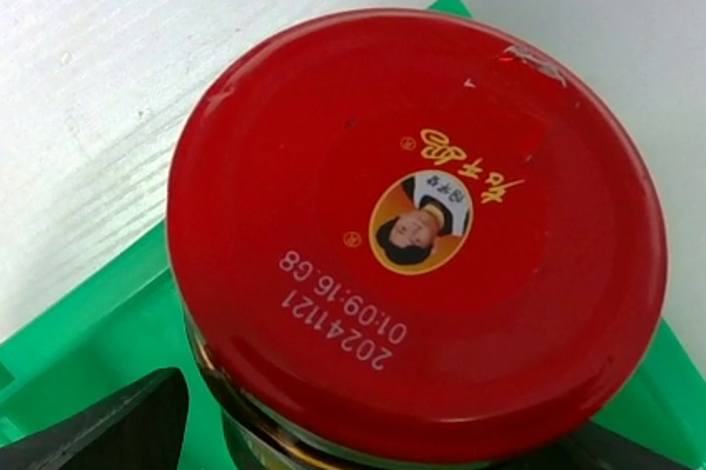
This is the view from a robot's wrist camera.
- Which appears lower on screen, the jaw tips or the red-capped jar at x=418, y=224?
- The jaw tips.
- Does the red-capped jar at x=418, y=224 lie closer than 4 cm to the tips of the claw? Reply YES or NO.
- NO.
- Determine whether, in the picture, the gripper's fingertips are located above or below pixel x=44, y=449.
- Above.
